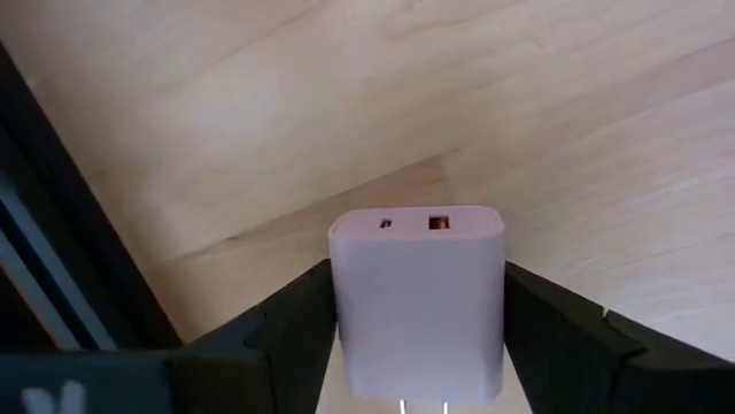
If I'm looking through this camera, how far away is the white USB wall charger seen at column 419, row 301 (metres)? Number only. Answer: 0.087
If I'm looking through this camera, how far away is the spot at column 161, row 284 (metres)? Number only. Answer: 0.128
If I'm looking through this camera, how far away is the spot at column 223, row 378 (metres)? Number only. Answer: 0.045
